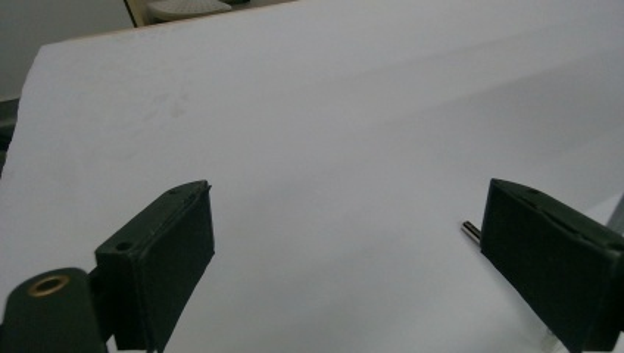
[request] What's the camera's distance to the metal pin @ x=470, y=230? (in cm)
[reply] 18.4 centimeters
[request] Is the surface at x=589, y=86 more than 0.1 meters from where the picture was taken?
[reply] Yes
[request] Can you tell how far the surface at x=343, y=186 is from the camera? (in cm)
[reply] 21.0 centimeters
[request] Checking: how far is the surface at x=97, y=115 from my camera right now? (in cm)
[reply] 26.1 centimeters
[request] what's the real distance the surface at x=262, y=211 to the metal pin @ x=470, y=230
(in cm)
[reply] 12.3 centimeters
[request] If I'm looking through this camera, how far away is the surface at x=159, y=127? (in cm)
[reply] 25.0 centimeters
